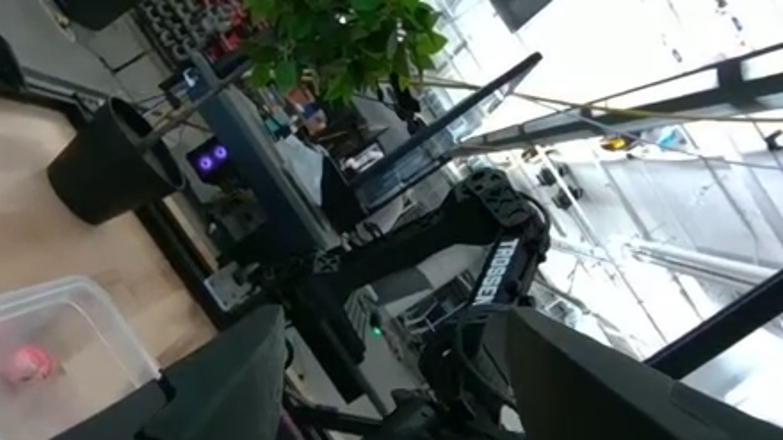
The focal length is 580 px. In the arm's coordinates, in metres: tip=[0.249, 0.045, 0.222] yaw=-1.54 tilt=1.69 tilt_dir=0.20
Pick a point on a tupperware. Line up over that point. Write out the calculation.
Tupperware: at (11, 369)
Going straight down, the gripper lands: below the image
Gap right in the image ≈ -0.042 m
Gap up in the image ≈ 0.230 m
Image right, in the arm's axes = (cos(yaw), sin(yaw)) = (cos(-1.54), sin(-1.54)) = (0.031, -1.000)
Image up, in the arm's axes = (-sin(yaw), cos(yaw)) = (1.000, 0.031)
Move = gap right × image right + gap up × image up = -0.042 × (0.031, -1.000) + 0.230 × (1.000, 0.031) = (0.229, 0.049) m
New position = tip + move = (0.249, 0.045) + (0.229, 0.049) = (0.478, 0.094) m
Length of the move = √(0.229² + 0.049²) = 0.234 m
Lined up before moving (within 0.02 m)? 0.234 ≥ 0.02, so no
